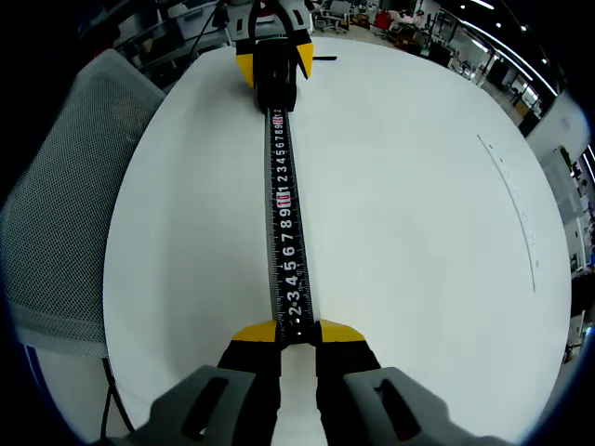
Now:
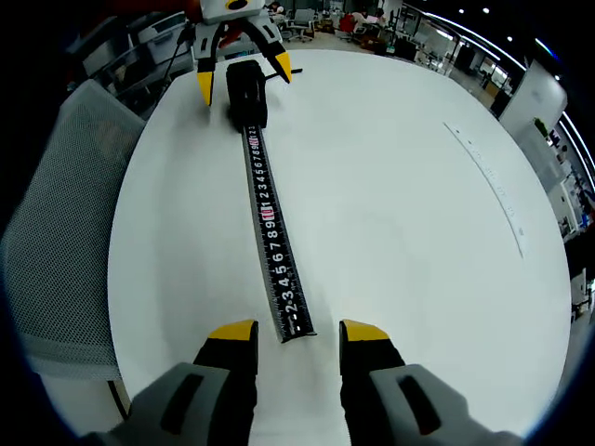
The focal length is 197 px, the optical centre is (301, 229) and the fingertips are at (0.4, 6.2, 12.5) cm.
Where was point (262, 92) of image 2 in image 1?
[293, 73]
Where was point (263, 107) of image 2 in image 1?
[292, 89]
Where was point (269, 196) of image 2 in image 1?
[287, 180]
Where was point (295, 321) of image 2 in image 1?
[297, 326]
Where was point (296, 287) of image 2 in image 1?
[304, 288]
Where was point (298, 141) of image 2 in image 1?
[326, 129]
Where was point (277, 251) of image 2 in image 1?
[289, 244]
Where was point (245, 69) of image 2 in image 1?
[277, 46]
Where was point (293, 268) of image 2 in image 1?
[304, 265]
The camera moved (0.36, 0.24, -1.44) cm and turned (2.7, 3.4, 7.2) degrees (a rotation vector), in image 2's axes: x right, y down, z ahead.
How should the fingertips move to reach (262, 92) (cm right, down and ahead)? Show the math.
Match in image 1: (293, 73)
Lens distortion: too large to triangulate
Depth: about 19.0 cm
Right of the camera: about -4.6 cm
Down from the camera: about -16.5 cm
Offset = (right, down, depth) - fingertips = (-4.6, -16.5, 19.0) - (0.4, 6.2, 12.5) = (-5.0, -22.7, 6.5) cm
Between the fingers? no
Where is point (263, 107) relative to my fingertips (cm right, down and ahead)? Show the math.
Match in image 1: (292, 89)
Lens distortion: too large to triangulate
Depth: about 20.2 cm
Right of the camera: about -4.5 cm
Down from the camera: about -14.9 cm
Offset = (right, down, depth) - fingertips = (-4.5, -14.9, 20.2) - (0.4, 6.2, 12.5) = (-4.9, -21.1, 7.7) cm
Between the fingers? no
